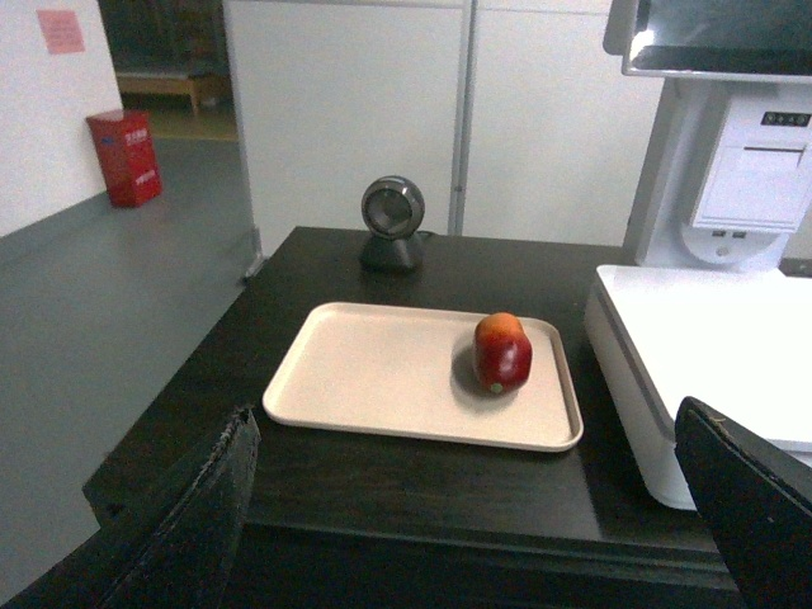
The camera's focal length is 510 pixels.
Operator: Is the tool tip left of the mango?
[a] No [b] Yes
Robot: [b]
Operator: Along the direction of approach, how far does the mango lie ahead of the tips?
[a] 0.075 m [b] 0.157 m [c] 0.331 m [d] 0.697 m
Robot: [c]
